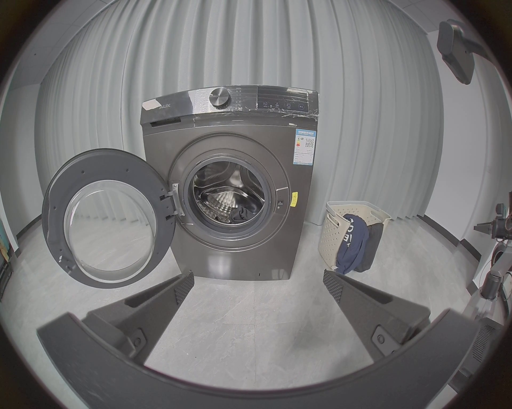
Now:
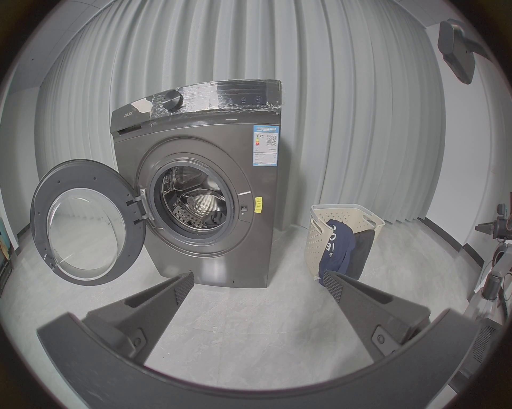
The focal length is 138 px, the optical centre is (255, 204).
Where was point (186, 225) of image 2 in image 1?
[215, 221]
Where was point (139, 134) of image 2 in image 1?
[178, 128]
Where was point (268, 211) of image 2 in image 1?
[301, 205]
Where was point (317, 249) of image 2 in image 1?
[333, 241]
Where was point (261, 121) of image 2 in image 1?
[302, 125]
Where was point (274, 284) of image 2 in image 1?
[295, 276]
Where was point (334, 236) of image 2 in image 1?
[351, 227]
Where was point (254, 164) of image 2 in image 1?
[294, 162]
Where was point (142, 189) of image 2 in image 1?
[175, 184]
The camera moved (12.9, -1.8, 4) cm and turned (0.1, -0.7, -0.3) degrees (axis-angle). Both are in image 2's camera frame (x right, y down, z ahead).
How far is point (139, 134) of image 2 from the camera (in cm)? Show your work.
Match in image 1: (178, 128)
Lens distortion: too large to triangulate
Depth by eye ≈ 32.8 cm
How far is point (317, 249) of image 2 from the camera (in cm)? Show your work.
Match in image 1: (333, 241)
Lens distortion: too large to triangulate
Depth by eye ≈ 64.1 cm
